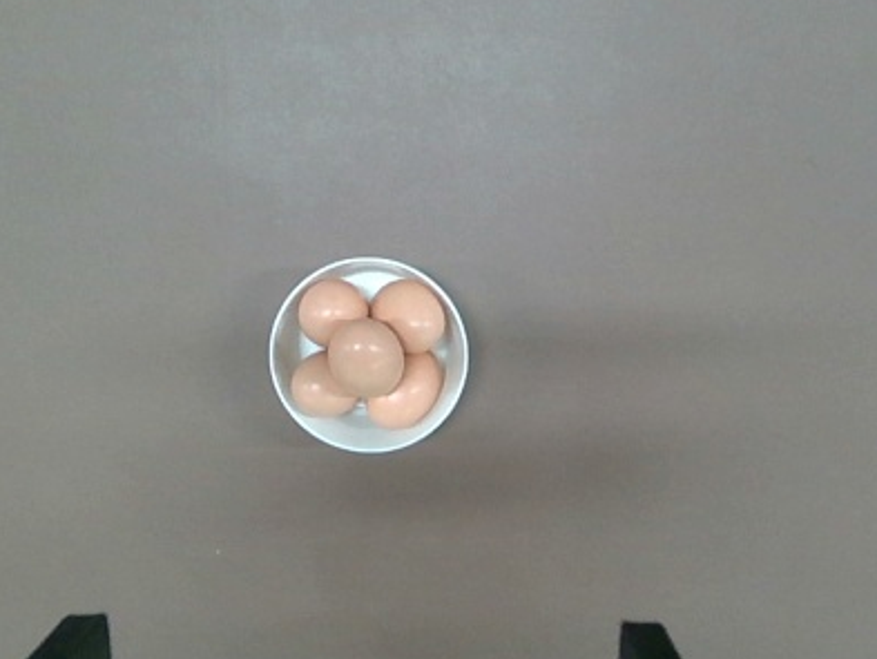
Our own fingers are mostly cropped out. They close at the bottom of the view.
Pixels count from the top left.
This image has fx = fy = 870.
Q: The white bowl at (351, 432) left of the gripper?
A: Yep
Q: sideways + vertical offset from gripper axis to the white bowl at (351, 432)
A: Left by 1.3 in; down by 1.9 in
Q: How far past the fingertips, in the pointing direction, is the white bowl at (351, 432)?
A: 14.5 in
